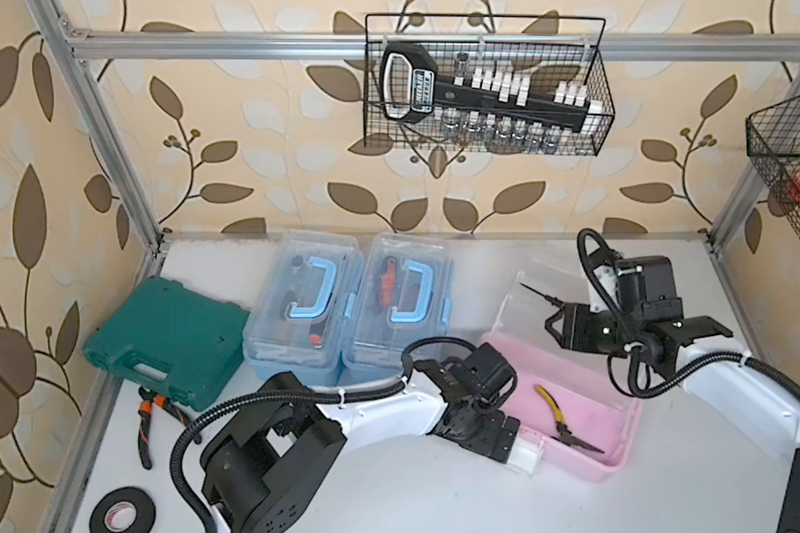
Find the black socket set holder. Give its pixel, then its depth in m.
(412, 91), 0.880 m
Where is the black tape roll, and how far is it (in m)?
(142, 526), 0.859 m
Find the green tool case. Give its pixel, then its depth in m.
(186, 343), 1.004 m
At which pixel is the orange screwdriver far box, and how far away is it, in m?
(387, 281), 1.058 m
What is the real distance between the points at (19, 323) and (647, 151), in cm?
108.4
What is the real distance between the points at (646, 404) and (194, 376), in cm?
71.6
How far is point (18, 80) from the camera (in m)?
0.853
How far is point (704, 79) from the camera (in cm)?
98.6
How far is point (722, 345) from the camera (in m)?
0.618
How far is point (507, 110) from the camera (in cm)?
85.4
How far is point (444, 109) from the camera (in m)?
0.900
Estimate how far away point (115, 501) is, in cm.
86.6
